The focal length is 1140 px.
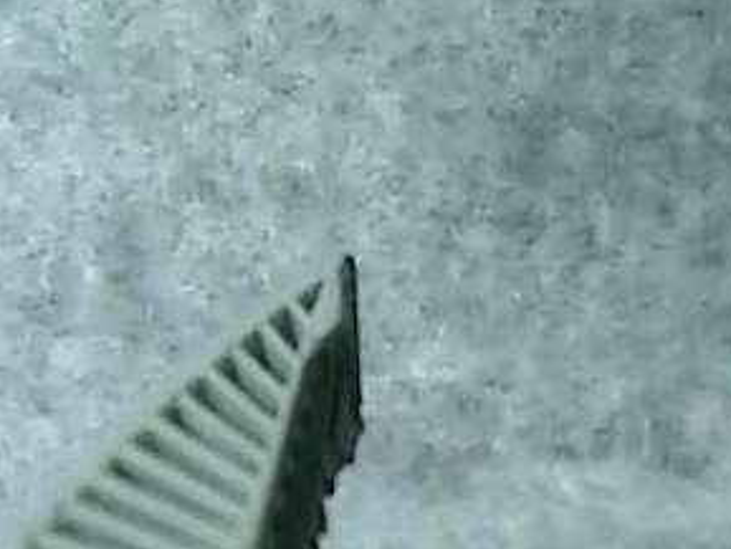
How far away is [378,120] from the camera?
0.156 metres

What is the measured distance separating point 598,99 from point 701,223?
22mm

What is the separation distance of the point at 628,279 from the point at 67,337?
0.264 feet

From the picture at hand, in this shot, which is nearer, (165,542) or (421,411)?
(165,542)

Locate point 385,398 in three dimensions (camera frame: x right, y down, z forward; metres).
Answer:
(0.003, 0.018, 0.166)

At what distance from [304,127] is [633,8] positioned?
0.156 ft

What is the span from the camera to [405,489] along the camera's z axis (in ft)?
0.552

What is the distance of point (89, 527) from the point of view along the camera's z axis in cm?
9.3

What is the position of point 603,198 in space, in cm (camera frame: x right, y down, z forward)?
(3.2, -1.0, 15.3)

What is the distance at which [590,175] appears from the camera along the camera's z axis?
0.153 metres

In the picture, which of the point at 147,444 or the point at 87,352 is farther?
the point at 87,352

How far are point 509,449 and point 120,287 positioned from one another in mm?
60

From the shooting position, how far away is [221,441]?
10.1 cm

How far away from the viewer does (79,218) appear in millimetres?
166

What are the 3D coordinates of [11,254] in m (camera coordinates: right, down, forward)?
(-0.050, -0.003, 0.169)

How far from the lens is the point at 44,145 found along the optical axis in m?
0.164

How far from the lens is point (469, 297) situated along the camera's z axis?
0.160 m

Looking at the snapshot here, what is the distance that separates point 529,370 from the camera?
161 millimetres

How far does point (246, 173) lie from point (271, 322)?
1.89 inches

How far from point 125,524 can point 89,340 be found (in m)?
0.081

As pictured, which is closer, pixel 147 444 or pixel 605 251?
pixel 147 444
